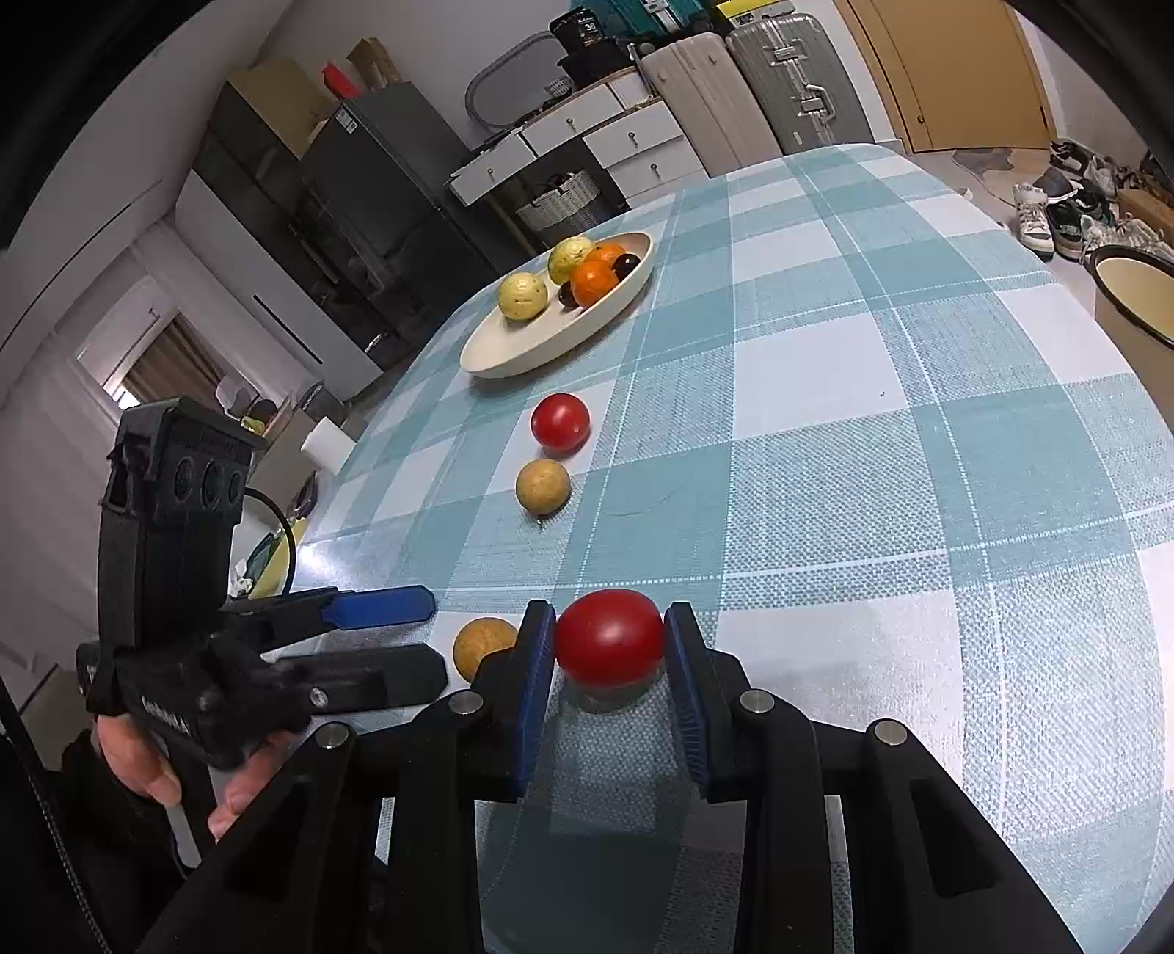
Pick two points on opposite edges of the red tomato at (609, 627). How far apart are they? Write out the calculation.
Physical size ≈ 2.8 cm
Endpoints: (609, 589), (609, 687)
Apparent size = 687 - 589 = 98 px
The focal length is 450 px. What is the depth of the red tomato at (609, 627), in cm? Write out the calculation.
Depth = focal length · physical size / apparent size = 450 · 2.8 / 98 = 12.9 cm
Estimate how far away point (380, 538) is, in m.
0.32
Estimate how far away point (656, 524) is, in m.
0.18
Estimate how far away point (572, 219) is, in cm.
159.5
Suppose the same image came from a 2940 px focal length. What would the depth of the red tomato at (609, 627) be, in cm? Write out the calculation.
Depth = focal length · physical size / apparent size = 2940 · 2.8 / 98 = 84.0 cm
